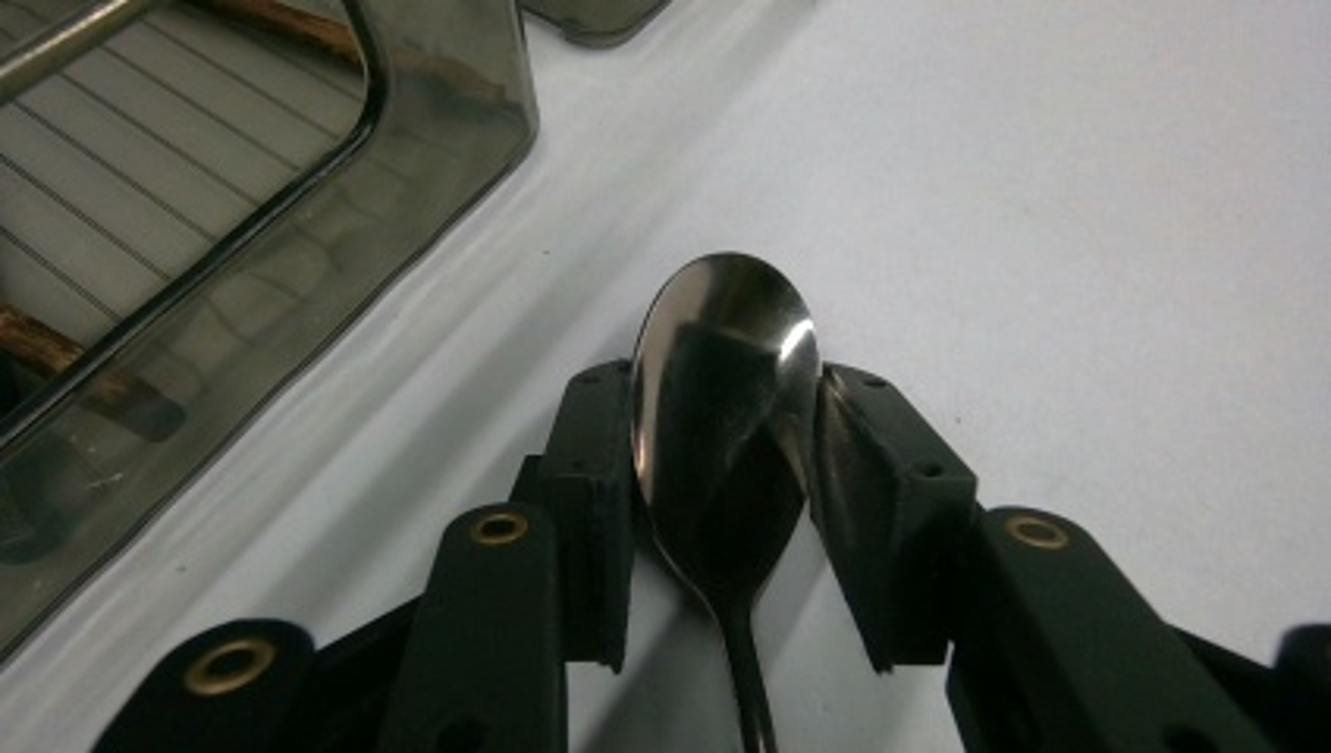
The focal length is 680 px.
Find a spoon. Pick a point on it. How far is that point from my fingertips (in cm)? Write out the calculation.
Where the fingertips would meet: pixel (727, 415), depth ≈ 11.2 cm
Spoon: pixel (726, 368), depth ≈ 8.9 cm
Ahead = object depth - fingertip depth = 8.9 - 11.2 = -2.3 cm
Right of the fingertips ≈ -0.2 cm
Down from the fingertips ≈ -0.7 cm
Straight-line distance = √(ahead² + right² + down²) = √((-2.3)² + (-0.2)² + (-0.7)²) = 2.4 cm
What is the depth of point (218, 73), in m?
0.14
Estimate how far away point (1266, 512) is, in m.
0.11
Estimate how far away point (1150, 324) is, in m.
0.12
